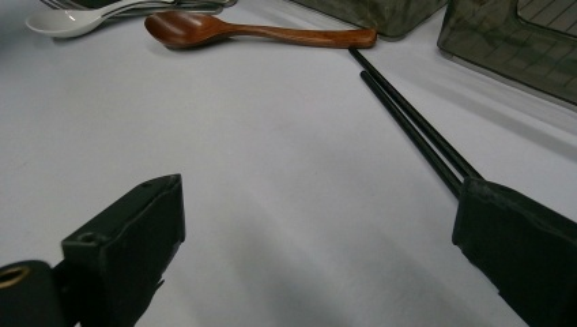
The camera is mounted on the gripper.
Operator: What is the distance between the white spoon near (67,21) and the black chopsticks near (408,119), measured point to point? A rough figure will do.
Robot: roughly 32 centimetres
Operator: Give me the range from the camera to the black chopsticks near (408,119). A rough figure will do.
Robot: roughly 16 centimetres
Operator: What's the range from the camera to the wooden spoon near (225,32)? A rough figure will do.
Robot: roughly 22 centimetres
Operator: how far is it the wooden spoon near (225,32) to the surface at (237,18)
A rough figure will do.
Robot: roughly 4 centimetres
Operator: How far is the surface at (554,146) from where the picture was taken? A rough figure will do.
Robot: roughly 14 centimetres
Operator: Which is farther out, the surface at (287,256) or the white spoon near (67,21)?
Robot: the white spoon near (67,21)
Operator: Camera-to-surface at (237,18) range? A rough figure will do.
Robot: roughly 26 centimetres
